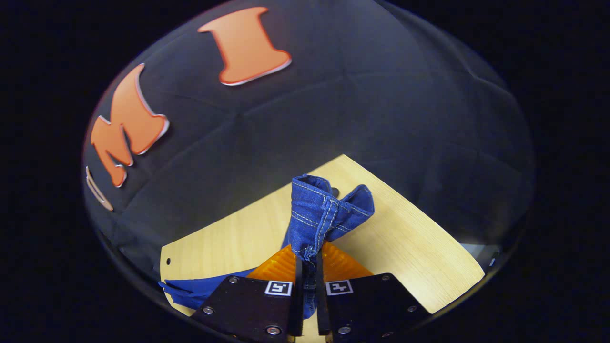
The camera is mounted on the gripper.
Range to the wooden table near (405, 247)? Round it. I'd say 6 in.
I'm trying to figure out how much farther back the point at (353, 88) is than the point at (213, 100). Any idea? Round it. 3 in behind.
Depth reading at the point at (339, 123)? Round it. About 14 in.
From this vantage point, how far off is the point at (221, 238)? Round it. Somewhere near 11 in.
Check whether the distance from the camera to the point at (362, 70) is below 21 in. Reply YES or NO. YES
Compare the point at (420, 261) with the point at (232, 115): which one is closer to the camera? That would be the point at (420, 261).
Give the 3D distance separating the point at (221, 238) and the wooden table near (405, 247). Round it. They're about 14 in apart.
